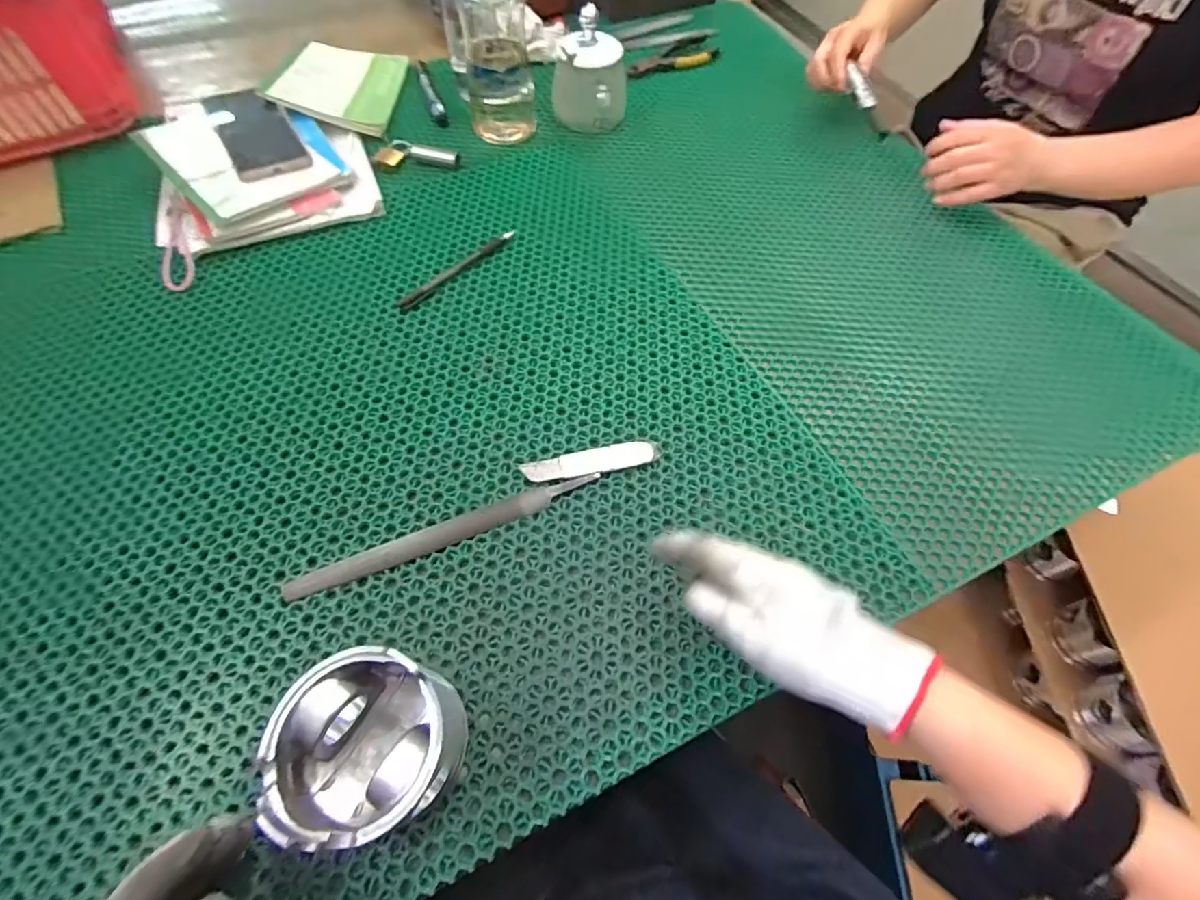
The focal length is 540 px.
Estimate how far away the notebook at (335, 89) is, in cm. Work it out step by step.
Edges: (265, 87), (388, 126)
True size across the view ≈ 16.9 cm
Apparent size = √((388 - 265)² + (126 - 87)²) = 129 px
Distance = focal length × true size / apparent size = 540 × 16.9 / 129 = 70.7 cm
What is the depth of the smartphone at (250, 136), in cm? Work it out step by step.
Edges: (236, 91), (278, 174)
True size across the view ≈ 10.8 cm
Apparent size = √((278 - 236)² + (174 - 91)²) = 93 px
Distance = focal length × true size / apparent size = 540 × 10.8 / 93 = 62.7 cm
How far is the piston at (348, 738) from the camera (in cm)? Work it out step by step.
Edges: (257, 750), (465, 750)
True size across the view ≈ 11.9 cm
Apparent size = 465 - 257 = 208 px
Distance = focal length × true size / apparent size = 540 × 11.9 / 208 = 30.9 cm
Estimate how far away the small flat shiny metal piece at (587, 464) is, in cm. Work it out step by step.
Edges: (523, 475), (656, 449)
True size across the view ≈ 11.3 cm
Apparent size = √((656 - 523)² + (475 - 449)²) = 136 px
Distance = focal length × true size / apparent size = 540 × 11.3 / 136 = 44.9 cm
